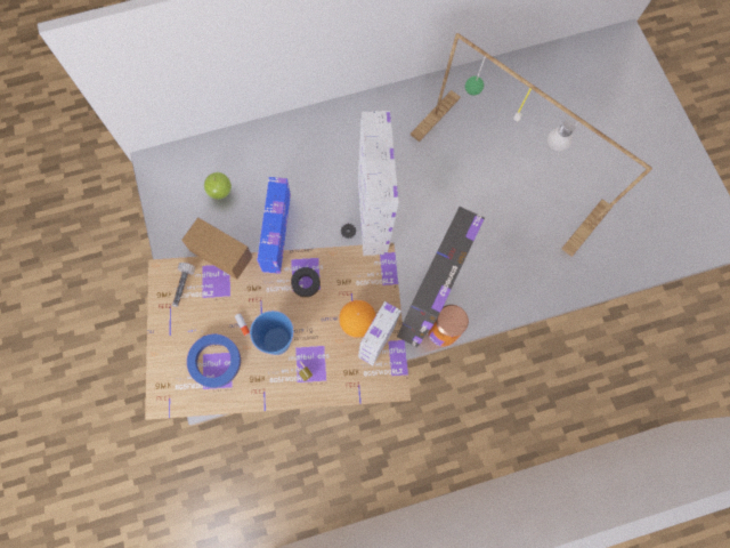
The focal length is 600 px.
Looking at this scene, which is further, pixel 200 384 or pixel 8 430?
pixel 8 430

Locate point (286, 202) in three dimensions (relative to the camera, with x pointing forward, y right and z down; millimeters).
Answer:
(1351, -177, -162)

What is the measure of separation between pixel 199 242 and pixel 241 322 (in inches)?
7.76

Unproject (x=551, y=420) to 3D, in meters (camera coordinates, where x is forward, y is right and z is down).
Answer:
(1.960, 0.597, 0.471)

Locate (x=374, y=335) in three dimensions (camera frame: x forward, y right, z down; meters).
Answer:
(1.142, 0.018, 0.116)

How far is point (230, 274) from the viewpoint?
1.328 metres

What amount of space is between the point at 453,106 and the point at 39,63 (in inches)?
68.44

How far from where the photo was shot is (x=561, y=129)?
3.860 ft

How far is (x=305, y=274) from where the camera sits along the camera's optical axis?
133.7cm

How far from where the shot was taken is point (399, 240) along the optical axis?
1387mm

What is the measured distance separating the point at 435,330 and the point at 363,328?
0.148m

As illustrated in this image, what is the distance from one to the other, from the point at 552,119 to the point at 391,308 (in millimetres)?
689

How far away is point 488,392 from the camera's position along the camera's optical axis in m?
1.978

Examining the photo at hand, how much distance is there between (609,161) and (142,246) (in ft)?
4.965

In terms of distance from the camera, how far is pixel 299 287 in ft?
4.349

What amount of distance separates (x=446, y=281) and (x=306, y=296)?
1.274 feet

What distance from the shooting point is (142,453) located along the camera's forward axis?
1.879 meters

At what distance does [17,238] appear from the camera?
2073 millimetres

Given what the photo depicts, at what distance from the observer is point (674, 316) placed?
2.075 meters
